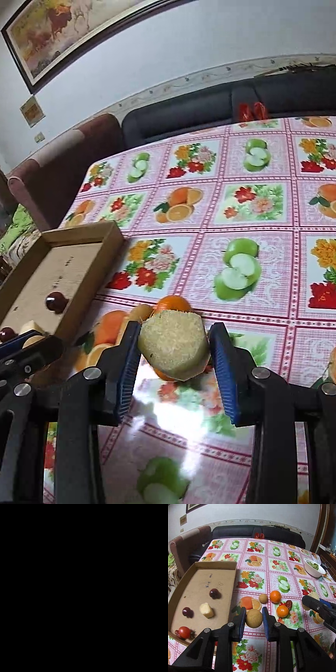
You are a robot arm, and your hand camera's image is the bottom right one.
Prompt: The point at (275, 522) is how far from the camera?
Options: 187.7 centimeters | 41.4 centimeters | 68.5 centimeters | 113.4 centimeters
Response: 113.4 centimeters

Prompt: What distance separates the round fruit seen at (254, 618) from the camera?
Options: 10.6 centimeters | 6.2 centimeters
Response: 10.6 centimeters

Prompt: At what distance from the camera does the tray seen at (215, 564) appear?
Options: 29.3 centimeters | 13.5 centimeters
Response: 29.3 centimeters

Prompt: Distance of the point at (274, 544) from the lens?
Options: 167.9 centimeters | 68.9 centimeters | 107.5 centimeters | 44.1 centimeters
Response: 44.1 centimeters

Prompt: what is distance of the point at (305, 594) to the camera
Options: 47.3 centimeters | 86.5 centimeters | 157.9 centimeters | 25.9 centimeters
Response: 25.9 centimeters

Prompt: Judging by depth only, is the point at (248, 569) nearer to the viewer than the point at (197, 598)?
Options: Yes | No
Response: No

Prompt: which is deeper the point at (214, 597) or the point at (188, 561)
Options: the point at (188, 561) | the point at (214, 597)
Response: the point at (188, 561)

